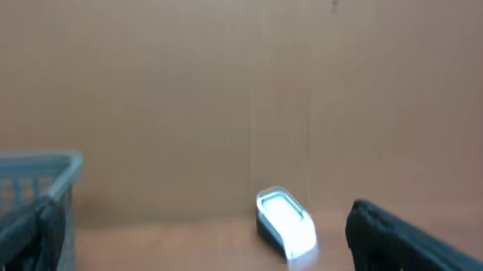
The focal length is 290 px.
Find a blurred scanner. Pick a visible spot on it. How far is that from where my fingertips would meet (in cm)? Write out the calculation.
Where the fingertips would meet: at (196, 213), depth ≈ 9.5 cm
Blurred scanner: at (287, 226), depth ≈ 61.4 cm
Forward = object depth − fingertip depth = 61.4 − 9.5 = 51.9 cm
Right of the fingertips ≈ 18.5 cm
Down from the fingertips ≈ 21.2 cm
Distance = √(forward² + right² + down²) = √(51.9² + 18.5² + 21.2²) = 59.0 cm
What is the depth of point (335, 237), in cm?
65.6
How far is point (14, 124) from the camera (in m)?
0.693
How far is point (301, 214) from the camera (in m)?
0.637
